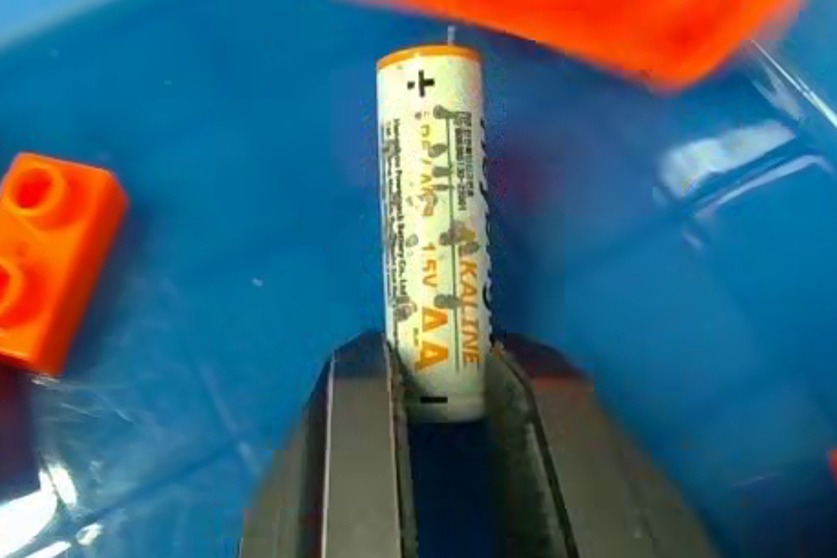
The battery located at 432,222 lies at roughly 3.9 in from the camera.
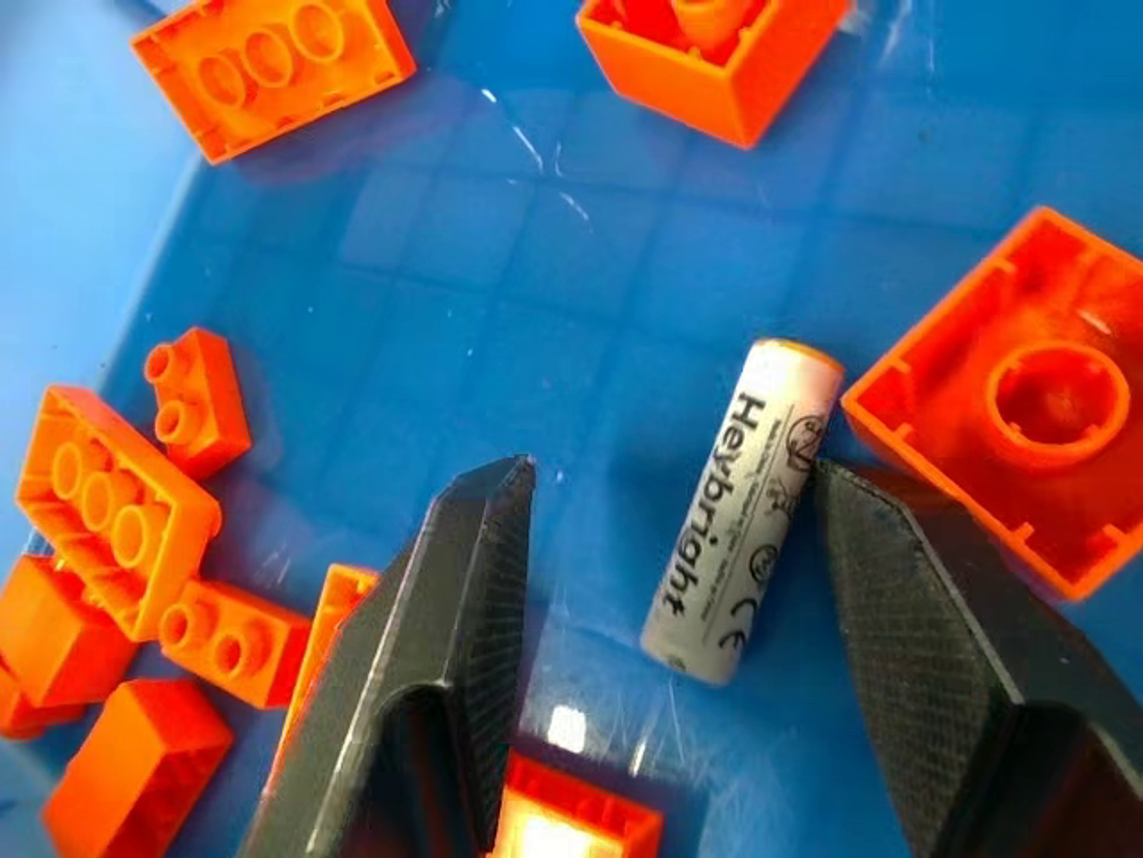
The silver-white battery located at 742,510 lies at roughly 3.9 in from the camera.
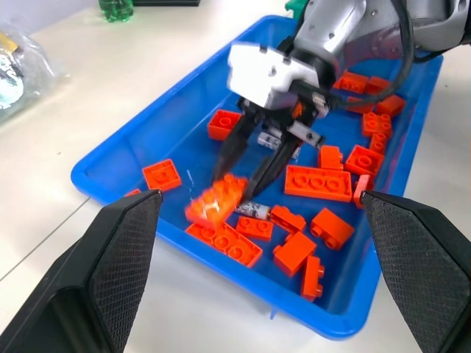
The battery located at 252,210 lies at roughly 9.8 in from the camera.
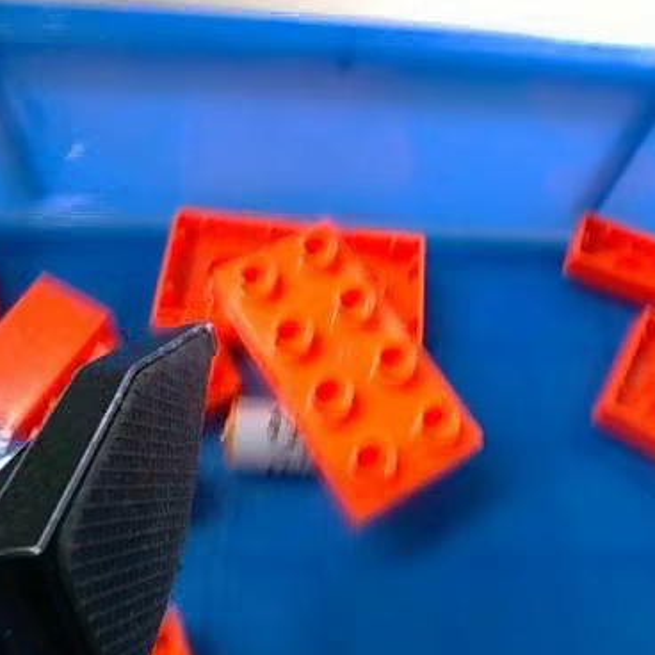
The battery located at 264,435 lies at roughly 5.8 in from the camera.
